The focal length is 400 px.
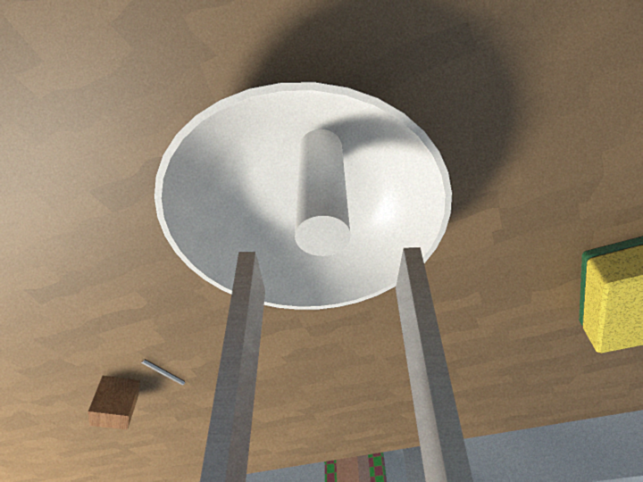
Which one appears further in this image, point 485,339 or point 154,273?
point 485,339

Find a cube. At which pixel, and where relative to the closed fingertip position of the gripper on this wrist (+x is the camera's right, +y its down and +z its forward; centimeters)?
[113,403], offset (-19.1, 13.7, 23.3)

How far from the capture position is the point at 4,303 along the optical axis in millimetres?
293

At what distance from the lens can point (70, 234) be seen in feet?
0.804

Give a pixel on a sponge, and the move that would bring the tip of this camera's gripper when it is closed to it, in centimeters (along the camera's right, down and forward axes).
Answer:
(613, 295), offset (17.9, 2.4, 12.0)

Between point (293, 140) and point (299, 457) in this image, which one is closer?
point (293, 140)

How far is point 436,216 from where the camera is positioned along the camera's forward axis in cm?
19.8

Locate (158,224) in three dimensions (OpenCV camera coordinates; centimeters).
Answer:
(-9.9, -1.0, 24.0)

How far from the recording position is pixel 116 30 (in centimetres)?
16.5

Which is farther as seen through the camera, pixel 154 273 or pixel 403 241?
pixel 154 273

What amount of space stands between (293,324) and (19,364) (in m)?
0.255

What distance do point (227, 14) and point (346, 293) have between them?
15.7 centimetres

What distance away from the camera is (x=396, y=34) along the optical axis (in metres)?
0.167

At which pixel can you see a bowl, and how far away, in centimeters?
(254, 191), 21.9 centimeters

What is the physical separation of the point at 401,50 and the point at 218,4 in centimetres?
7.8

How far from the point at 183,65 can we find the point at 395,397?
368mm

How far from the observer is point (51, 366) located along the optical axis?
14.14 inches

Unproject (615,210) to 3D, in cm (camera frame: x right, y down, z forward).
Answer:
(17.6, -1.8, 23.8)

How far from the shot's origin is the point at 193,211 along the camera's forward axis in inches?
8.18

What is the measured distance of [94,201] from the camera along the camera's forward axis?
0.227 meters

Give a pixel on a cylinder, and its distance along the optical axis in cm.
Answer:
(321, 195), 15.6 cm
